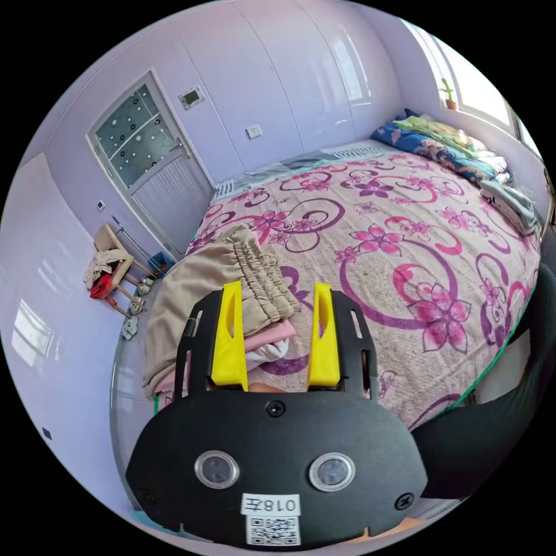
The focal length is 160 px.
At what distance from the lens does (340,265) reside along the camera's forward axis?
1.020ft

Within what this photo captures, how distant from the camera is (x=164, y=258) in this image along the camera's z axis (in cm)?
158.4

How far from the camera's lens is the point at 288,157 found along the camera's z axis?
114.6cm

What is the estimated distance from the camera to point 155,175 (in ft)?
3.31

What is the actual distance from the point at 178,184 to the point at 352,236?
1.55 meters

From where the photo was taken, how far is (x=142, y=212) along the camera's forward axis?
1202 millimetres

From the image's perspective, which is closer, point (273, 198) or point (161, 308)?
point (161, 308)

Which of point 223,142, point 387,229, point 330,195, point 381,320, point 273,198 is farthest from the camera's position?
point 223,142

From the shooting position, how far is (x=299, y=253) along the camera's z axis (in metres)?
0.37

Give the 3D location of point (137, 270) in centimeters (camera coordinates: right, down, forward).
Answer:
(-177.7, -14.7, 156.9)

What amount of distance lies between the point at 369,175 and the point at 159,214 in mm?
1780

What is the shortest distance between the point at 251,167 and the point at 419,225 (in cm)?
133.8

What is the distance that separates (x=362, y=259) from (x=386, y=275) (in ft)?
0.20

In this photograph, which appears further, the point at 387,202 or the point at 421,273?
the point at 387,202

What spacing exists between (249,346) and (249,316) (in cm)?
4.5

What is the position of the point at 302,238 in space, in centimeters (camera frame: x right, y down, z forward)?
(5.8, -11.2, 40.5)

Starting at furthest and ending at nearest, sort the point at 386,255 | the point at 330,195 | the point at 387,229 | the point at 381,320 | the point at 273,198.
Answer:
the point at 273,198
the point at 330,195
the point at 387,229
the point at 386,255
the point at 381,320

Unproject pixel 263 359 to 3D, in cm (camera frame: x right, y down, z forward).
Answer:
(-2.1, 10.5, 20.6)

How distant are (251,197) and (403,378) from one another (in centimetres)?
83.3

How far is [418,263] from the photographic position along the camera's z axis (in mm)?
250

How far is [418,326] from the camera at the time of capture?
0.19 metres

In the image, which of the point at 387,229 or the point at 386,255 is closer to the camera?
the point at 386,255

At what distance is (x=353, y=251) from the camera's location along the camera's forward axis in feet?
1.07
